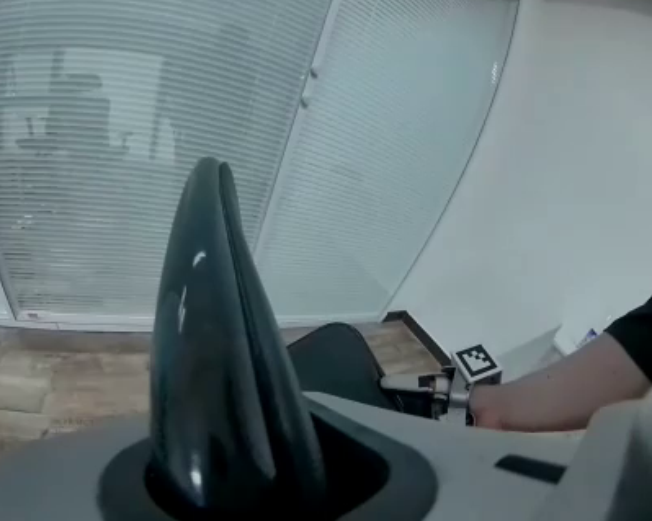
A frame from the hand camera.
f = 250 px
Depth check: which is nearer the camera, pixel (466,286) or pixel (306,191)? pixel (306,191)
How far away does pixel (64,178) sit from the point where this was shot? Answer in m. 0.519 m
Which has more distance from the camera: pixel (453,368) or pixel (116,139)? pixel (116,139)
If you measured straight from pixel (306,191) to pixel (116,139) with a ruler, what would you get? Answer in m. 0.750 m
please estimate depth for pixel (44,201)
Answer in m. 0.502 m
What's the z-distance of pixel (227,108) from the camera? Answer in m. 0.723 m
